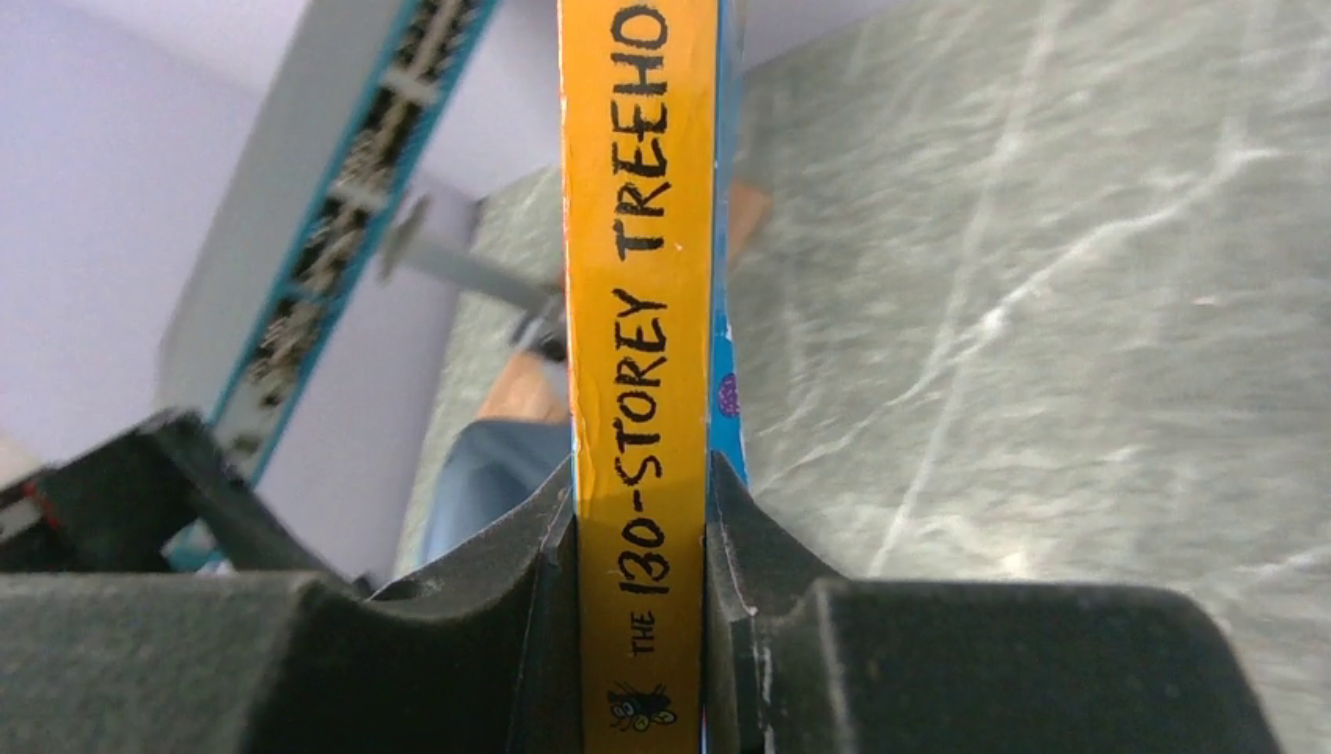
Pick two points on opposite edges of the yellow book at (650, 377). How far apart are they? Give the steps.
Actual span ≈ 1.9 cm
Endpoints: (572, 377), (708, 377)
Span in the image = 708 - 572 = 136 px
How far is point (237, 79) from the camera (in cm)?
82.3
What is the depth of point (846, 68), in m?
0.549
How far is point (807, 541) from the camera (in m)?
0.456
